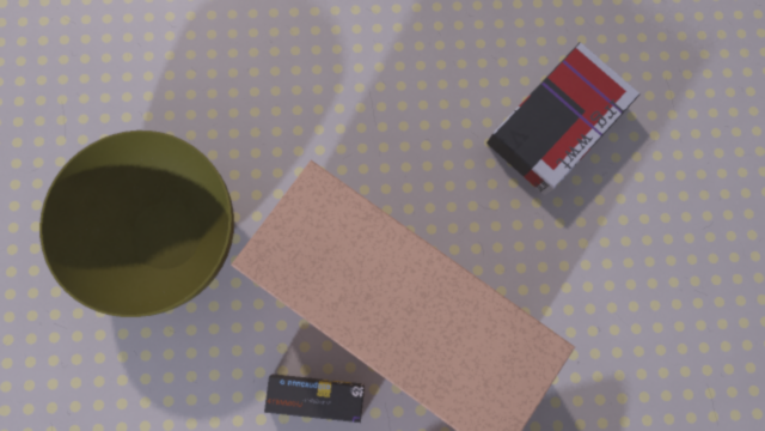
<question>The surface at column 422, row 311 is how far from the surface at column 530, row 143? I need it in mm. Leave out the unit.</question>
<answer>132</answer>
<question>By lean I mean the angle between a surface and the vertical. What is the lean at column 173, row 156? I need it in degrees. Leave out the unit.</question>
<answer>25</answer>
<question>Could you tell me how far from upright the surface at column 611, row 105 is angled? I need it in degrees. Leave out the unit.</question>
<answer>90</answer>
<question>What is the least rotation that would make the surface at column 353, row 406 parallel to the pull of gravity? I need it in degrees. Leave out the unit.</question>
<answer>90</answer>
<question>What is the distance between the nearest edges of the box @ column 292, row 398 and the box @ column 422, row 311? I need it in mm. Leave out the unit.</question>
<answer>13</answer>
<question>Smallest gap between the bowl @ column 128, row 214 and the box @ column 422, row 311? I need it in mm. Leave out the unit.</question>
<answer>13</answer>
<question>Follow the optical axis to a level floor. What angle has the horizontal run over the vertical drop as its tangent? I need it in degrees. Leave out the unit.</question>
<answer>10</answer>
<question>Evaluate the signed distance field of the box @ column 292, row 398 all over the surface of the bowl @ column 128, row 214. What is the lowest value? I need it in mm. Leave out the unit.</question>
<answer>57</answer>
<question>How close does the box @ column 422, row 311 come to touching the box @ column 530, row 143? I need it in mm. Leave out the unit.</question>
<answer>75</answer>
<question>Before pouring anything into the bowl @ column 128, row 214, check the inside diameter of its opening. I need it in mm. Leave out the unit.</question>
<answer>90</answer>
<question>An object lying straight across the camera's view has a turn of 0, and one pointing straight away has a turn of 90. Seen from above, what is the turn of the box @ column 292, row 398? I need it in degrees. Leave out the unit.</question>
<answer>6</answer>
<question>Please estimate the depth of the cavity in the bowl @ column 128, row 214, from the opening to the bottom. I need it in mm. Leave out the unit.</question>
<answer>48</answer>
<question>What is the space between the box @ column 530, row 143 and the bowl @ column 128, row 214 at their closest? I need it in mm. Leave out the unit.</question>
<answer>147</answer>
